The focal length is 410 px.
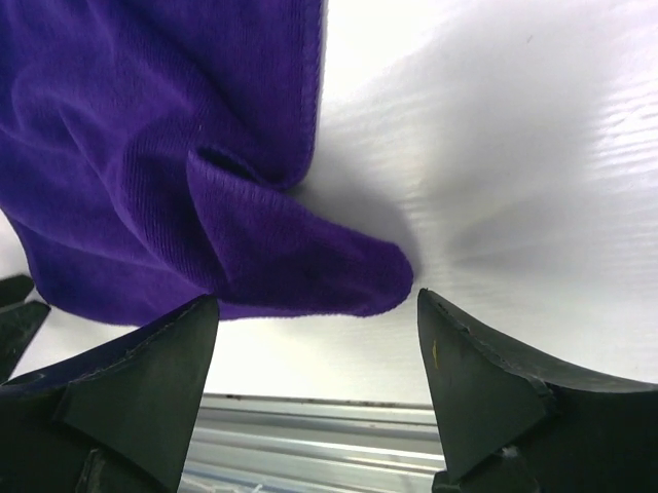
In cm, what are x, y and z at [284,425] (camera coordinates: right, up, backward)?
(-3.1, -11.8, -27.1)

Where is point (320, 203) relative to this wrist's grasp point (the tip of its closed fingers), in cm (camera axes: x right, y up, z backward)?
(0.1, 3.8, -2.3)

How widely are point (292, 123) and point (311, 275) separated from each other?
0.199 ft

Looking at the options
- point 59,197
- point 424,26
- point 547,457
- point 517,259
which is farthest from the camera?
point 59,197

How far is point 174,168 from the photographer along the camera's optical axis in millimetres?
166

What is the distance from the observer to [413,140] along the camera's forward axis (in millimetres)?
143

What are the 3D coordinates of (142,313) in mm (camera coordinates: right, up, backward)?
(-119, -41, -255)

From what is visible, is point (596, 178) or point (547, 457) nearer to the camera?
point (547, 457)

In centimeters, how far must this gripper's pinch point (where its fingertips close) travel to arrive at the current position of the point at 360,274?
2.5

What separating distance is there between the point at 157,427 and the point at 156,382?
11 mm

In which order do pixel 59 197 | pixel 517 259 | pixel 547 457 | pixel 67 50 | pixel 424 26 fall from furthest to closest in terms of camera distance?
pixel 59 197
pixel 67 50
pixel 517 259
pixel 424 26
pixel 547 457

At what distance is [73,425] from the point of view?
0.216 feet

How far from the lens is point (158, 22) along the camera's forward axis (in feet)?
0.49

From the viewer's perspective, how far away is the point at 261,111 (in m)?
0.15

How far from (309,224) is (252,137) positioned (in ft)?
0.14

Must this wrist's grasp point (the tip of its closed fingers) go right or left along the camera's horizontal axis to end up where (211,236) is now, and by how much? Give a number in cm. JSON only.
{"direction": "left", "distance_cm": 4.3}

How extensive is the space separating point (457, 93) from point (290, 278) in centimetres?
9.3

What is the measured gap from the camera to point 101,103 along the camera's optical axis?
17.0 centimetres

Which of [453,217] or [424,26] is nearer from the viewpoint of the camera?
[424,26]

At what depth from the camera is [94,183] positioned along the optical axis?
8.21 inches

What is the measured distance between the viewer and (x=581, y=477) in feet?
0.19

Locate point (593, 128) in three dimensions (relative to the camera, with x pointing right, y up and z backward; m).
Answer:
(0.078, 0.036, -0.119)

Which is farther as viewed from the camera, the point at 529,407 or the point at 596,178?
the point at 596,178

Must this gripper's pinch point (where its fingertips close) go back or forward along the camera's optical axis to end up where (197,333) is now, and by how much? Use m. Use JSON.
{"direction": "back", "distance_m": 0.023}

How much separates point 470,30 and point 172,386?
13.2 centimetres

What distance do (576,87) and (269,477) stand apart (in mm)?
321

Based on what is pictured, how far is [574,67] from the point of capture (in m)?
0.11
